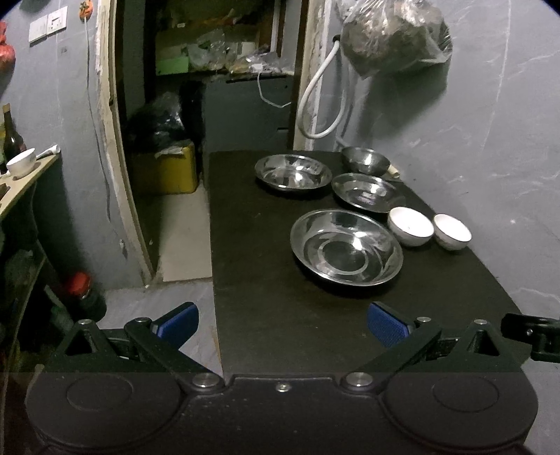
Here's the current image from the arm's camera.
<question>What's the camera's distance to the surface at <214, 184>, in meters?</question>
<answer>It's about 0.506 meters away.</answer>
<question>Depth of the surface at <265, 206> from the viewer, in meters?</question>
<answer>I'd say 0.460 meters.</answer>
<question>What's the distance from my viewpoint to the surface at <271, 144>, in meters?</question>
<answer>1.280 meters or so.</answer>
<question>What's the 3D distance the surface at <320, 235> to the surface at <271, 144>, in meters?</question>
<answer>About 1.020 meters apart.</answer>
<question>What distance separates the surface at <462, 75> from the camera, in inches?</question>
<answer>Looks like 14.1 inches.</answer>
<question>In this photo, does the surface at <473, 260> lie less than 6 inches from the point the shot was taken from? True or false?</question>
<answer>false</answer>
